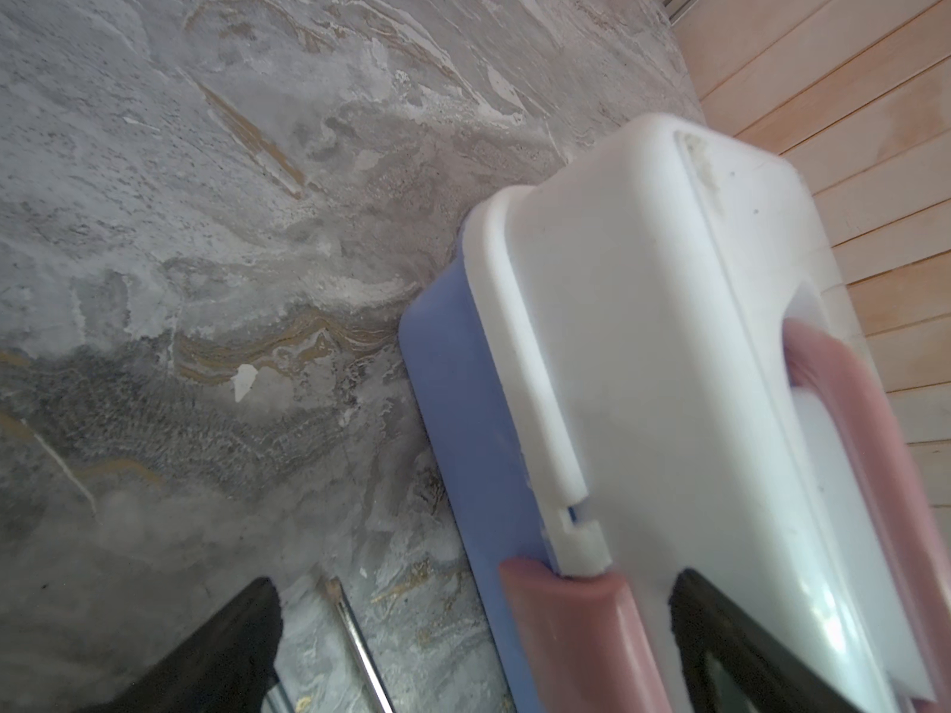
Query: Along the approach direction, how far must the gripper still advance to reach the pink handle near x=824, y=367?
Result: 3 centimetres.
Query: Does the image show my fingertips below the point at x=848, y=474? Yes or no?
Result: Yes.
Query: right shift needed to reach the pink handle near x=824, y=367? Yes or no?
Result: Yes.
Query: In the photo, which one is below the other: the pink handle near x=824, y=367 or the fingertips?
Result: The fingertips.
